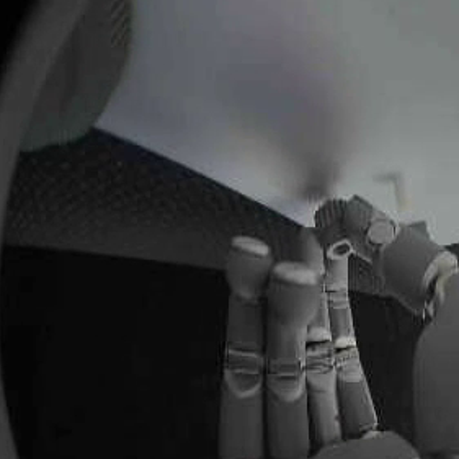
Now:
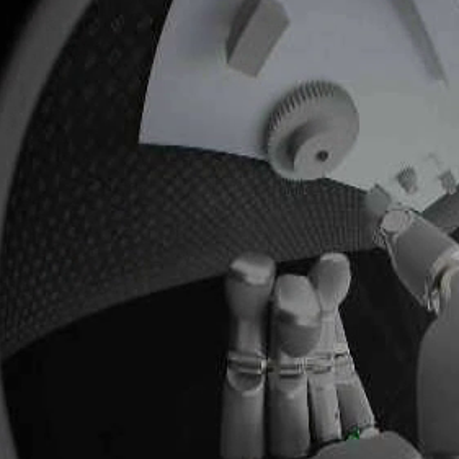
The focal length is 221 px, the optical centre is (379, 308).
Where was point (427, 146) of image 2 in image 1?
[382, 149]
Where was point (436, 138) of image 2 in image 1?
[407, 138]
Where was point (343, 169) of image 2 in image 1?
[173, 134]
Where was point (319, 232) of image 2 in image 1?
[190, 239]
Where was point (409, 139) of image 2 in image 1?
[333, 107]
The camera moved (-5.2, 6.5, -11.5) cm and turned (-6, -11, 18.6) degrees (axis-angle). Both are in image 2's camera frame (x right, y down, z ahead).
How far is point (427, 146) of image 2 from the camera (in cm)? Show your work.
Match in image 1: (382, 149)
Lens distortion: too large to triangulate
Depth by eye ≈ 20.4 cm
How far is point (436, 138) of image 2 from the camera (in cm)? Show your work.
Match in image 1: (407, 138)
Lens distortion: too large to triangulate
Depth by eye ≈ 19.5 cm
